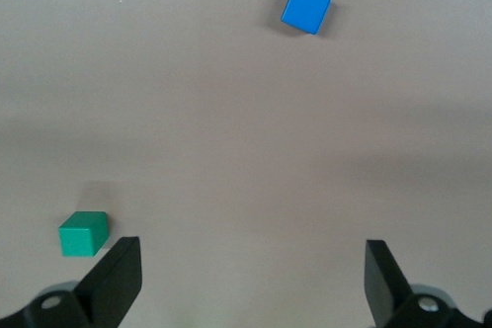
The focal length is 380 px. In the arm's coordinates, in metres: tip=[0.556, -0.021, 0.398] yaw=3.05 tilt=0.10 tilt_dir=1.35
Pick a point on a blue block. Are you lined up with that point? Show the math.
Blue block: at (306, 5)
Where the gripper would land: (275, 91)
Error right in the image ~ 0.041 m
Error up in the image ~ 0.119 m
Image right, in the arm's axes = (cos(yaw), sin(yaw)) = (cos(3.05), sin(3.05)) = (-0.996, 0.091)
Image up, in the arm's axes = (-sin(yaw), cos(yaw)) = (-0.091, -0.996)
Move = error right * image right + error up * image up = 0.041 * (-0.996, 0.091) + 0.119 * (-0.091, -0.996) = (-0.052, -0.115) m
New position = tip + move = (0.556, -0.021) + (-0.052, -0.115) = (0.504, -0.136) m
Length of the move = sqrt((-0.052)**2 + (-0.115)**2) = 0.126 m
Lined up (within 0.02 m)? 0.126 >= 0.02, so no
